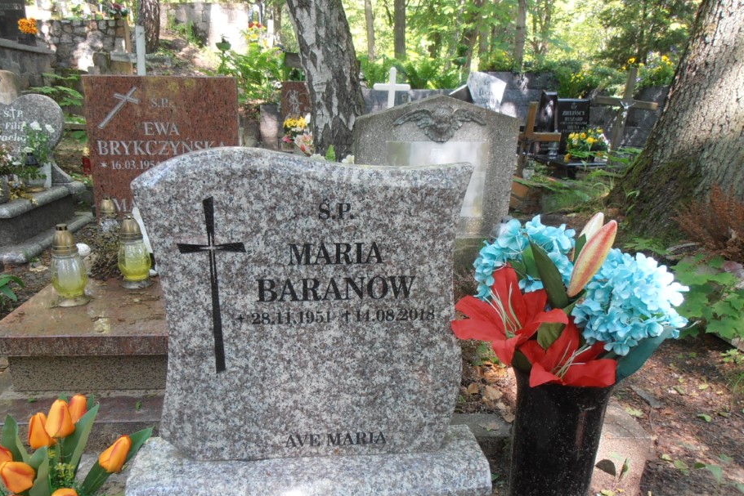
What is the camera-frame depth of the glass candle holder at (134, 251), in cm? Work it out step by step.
Edge pixels: (130, 213), (130, 289)
Physical span across the view: about 25.6 cm
Apparent span = 289 - 213 = 76 px
Focal length: about 580 px
Distance from the camera = focal length * physical span / apparent span = 580 * 25.6 / 76 = 195.4 cm
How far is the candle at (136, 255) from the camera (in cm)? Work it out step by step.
Edge pixels: (131, 213), (131, 289)
Physical span across the view: about 25.5 cm
Apparent span = 289 - 213 = 76 px
Distance from the camera = focal length * physical span / apparent span = 580 * 25.5 / 76 = 194.6 cm
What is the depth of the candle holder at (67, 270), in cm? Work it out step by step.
Edge pixels: (58, 224), (76, 306)
Physical span across the view: about 25.3 cm
Apparent span = sqrt((76 - 58)^2 + (306 - 224)^2) = 84 px
Distance from the camera = focal length * physical span / apparent span = 580 * 25.3 / 84 = 174.7 cm
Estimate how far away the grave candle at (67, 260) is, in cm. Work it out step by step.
Edge pixels: (65, 223), (69, 306)
Physical span across the view: about 25.0 cm
Apparent span = sqrt((69 - 65)^2 + (306 - 223)^2) = 83 px
Distance from the camera = focal length * physical span / apparent span = 580 * 25.0 / 83 = 174.7 cm
